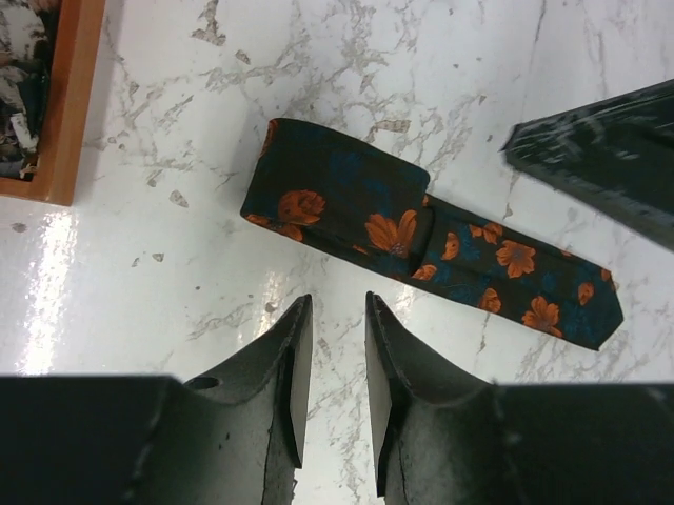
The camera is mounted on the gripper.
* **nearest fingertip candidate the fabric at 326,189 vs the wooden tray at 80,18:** the fabric
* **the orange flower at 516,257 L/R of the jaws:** right
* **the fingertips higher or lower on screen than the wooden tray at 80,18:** lower
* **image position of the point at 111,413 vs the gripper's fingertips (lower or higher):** lower
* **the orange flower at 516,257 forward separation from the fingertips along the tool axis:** 12.2 centimeters
